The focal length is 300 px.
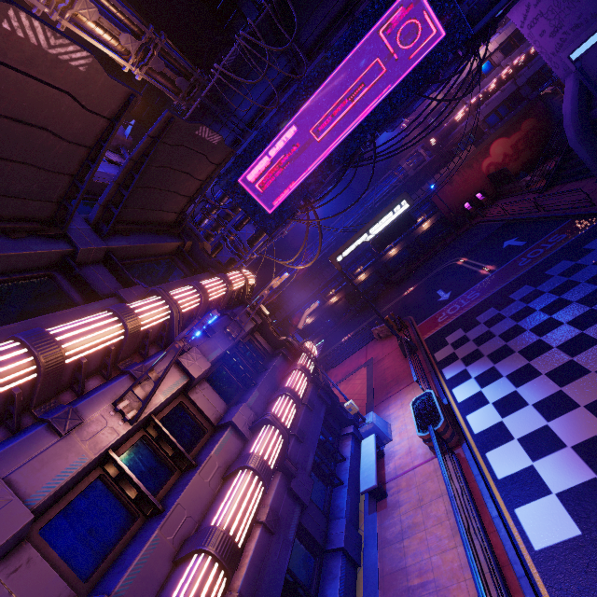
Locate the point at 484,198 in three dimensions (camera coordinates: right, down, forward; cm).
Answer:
(2137, -1152, 3428)

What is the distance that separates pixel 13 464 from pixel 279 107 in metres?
17.0

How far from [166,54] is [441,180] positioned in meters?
30.2

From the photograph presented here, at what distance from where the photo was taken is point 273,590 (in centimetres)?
622

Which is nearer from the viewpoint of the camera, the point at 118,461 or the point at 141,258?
the point at 118,461

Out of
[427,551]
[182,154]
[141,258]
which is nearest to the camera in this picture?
[427,551]

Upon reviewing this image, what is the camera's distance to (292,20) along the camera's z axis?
12562 millimetres

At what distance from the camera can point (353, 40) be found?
14.4 meters

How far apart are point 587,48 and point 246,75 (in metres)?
14.2

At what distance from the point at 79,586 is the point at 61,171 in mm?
8059

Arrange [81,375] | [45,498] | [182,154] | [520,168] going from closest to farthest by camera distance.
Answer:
1. [45,498]
2. [81,375]
3. [182,154]
4. [520,168]

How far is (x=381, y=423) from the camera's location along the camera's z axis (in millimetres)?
12344

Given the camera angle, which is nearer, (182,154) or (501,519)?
(501,519)

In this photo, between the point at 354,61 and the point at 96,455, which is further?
the point at 354,61

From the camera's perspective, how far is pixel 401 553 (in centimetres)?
778

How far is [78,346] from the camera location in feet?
18.4

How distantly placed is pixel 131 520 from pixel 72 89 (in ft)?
27.3

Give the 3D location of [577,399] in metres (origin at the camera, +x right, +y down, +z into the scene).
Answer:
(7.51, 2.72, 8.02)

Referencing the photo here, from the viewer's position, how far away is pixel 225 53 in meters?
50.7

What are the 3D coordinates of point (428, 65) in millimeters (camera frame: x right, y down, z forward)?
(6440, -11519, 14773)

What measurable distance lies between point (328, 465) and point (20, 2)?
266 feet

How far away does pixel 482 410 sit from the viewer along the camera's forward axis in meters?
10.1

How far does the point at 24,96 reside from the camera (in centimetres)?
523
